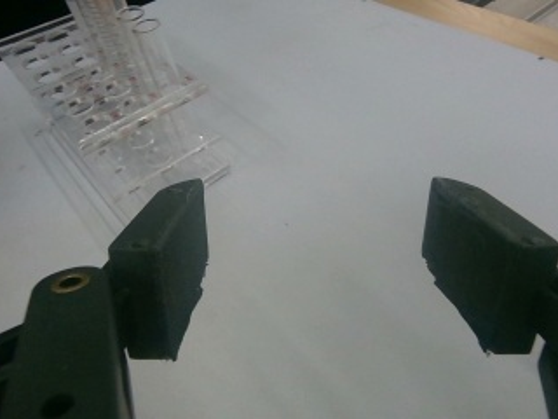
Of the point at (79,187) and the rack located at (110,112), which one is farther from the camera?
I'd go with the point at (79,187).
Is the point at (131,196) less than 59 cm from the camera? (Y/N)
Y
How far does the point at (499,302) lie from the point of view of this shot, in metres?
0.073 m, roughly.
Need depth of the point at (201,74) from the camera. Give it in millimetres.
357 mm or so.
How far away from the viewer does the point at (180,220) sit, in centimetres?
Maybe 8.2 cm.
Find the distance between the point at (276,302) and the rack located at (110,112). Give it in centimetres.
Close to 13.9 cm.
